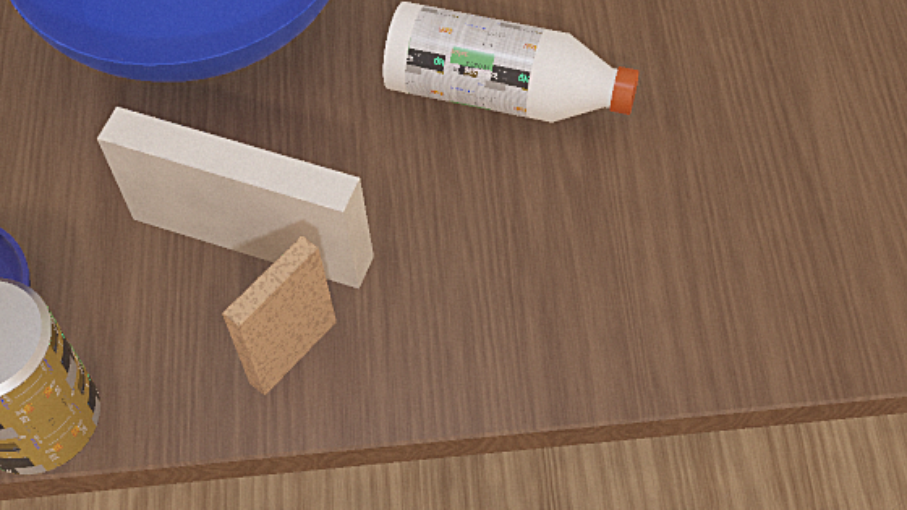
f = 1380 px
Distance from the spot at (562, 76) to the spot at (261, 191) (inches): 8.3
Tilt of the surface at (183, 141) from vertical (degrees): 90
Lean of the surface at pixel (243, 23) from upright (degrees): 90
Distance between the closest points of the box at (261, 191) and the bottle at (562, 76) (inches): 4.4
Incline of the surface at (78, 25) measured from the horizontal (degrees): 40
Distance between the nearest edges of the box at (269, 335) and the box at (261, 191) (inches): 0.9
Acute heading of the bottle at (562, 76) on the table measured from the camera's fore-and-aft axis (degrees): 71
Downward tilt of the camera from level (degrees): 60
